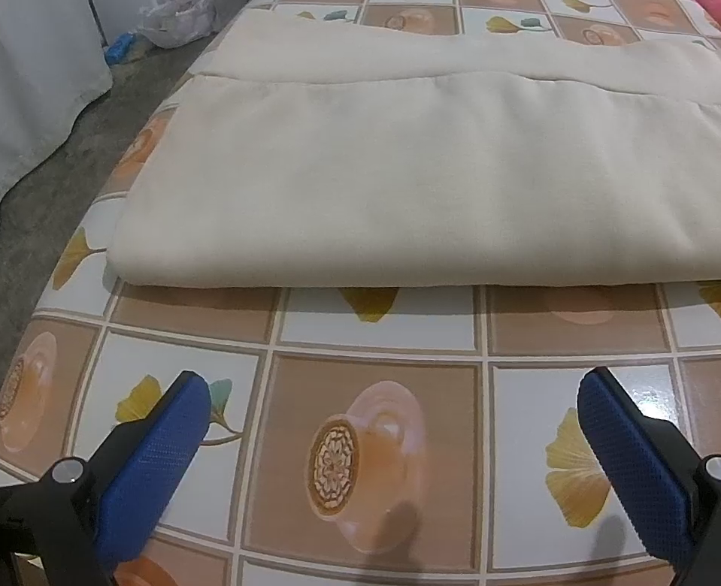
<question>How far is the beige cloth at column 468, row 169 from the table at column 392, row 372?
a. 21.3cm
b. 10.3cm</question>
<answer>b.</answer>
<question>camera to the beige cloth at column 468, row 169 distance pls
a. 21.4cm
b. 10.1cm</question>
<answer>a.</answer>
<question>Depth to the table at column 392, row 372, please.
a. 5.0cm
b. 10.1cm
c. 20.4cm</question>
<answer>c.</answer>
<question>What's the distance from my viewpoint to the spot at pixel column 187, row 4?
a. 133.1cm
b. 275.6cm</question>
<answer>a.</answer>
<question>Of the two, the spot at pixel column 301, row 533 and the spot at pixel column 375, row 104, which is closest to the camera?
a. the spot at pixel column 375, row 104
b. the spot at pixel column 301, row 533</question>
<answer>b.</answer>
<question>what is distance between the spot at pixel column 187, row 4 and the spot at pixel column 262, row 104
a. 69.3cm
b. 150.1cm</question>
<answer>b.</answer>
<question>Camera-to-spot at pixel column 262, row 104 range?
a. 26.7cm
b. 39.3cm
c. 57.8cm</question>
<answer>a.</answer>
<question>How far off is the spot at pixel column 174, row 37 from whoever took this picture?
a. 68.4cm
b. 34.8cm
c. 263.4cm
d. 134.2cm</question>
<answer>d.</answer>
